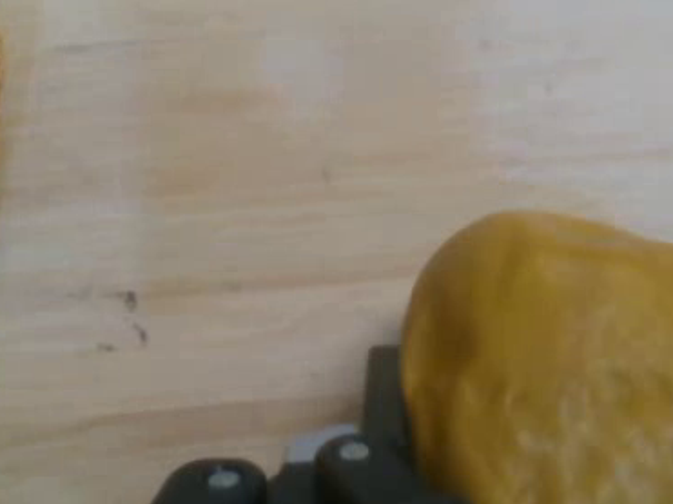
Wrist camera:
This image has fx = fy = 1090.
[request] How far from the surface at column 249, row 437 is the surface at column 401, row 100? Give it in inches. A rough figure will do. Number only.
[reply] 3
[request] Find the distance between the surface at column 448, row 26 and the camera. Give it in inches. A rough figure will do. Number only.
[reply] 10
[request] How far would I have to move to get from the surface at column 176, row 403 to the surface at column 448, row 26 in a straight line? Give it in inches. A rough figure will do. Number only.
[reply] 4
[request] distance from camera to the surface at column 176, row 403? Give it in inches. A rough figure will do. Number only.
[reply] 9
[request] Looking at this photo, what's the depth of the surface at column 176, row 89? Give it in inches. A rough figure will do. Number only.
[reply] 10
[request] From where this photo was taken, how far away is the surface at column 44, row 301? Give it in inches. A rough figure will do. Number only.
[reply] 9
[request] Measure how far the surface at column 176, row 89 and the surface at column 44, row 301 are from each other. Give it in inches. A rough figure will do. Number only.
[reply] 2
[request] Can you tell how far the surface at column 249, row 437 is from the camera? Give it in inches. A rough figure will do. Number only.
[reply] 9
